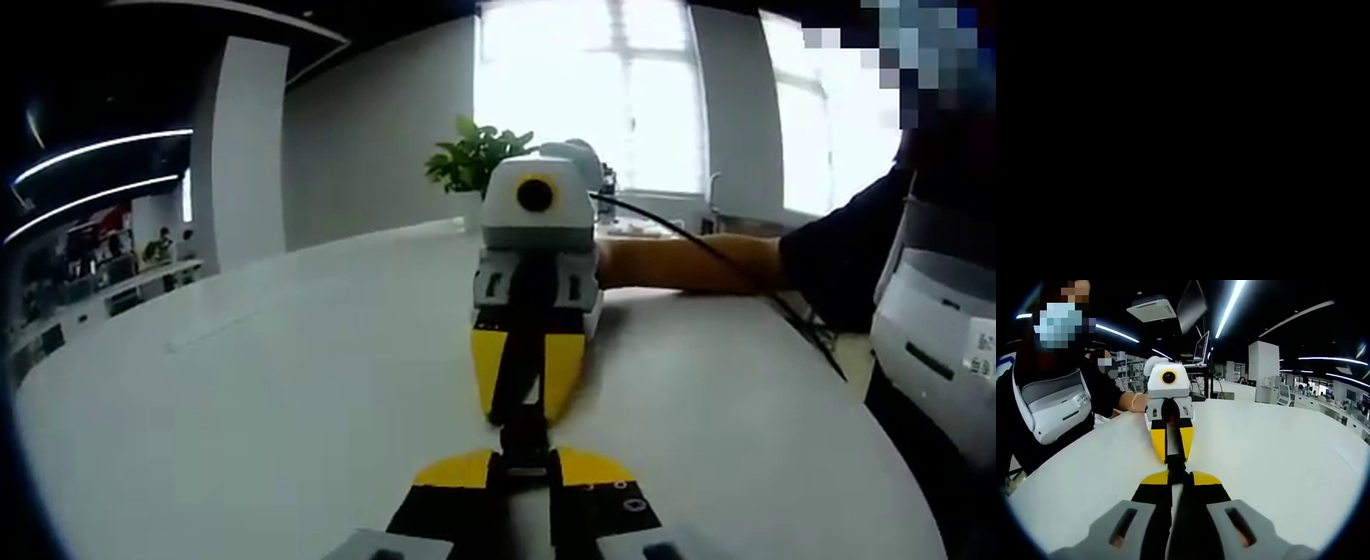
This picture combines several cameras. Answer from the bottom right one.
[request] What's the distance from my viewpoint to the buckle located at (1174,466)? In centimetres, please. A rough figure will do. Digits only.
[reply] 14
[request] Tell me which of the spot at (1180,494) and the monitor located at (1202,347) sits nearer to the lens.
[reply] spot at (1180,494)
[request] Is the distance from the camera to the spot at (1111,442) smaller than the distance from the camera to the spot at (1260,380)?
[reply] yep
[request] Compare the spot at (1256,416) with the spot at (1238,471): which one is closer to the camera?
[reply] spot at (1238,471)
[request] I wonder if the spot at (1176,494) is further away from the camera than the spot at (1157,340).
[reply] nope
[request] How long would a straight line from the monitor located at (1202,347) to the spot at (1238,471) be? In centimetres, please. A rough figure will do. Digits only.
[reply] 87
